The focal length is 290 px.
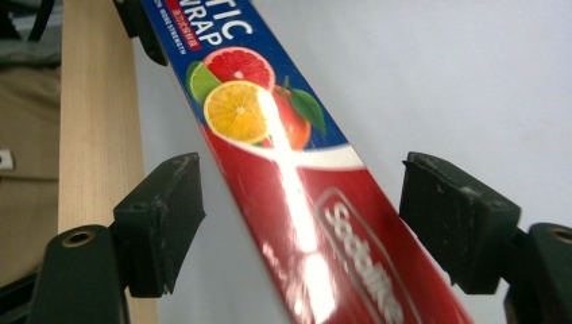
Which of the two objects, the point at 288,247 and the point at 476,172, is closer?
the point at 288,247

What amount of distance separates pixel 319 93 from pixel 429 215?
0.649 feet

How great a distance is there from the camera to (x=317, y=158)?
119 mm

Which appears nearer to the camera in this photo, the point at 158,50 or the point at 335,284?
the point at 335,284

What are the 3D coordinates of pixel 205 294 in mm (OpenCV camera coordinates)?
(-54, 90, 198)

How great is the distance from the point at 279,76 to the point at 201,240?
0.451ft

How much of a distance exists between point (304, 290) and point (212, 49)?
4.32 inches

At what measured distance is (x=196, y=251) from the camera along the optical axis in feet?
0.69

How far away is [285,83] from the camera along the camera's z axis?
0.13 metres

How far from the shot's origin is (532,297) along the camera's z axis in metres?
0.06

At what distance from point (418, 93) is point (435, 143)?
0.171 ft

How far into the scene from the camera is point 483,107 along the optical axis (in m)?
0.27

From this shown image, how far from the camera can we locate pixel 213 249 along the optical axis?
0.21 meters

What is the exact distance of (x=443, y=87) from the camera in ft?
0.91

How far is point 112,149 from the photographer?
10.08 inches

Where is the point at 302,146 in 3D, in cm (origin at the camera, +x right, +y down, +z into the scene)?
(0.7, -0.6, 12.1)

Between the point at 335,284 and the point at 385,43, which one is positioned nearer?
the point at 335,284

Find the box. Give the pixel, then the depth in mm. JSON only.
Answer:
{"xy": [317, 223], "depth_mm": 109}
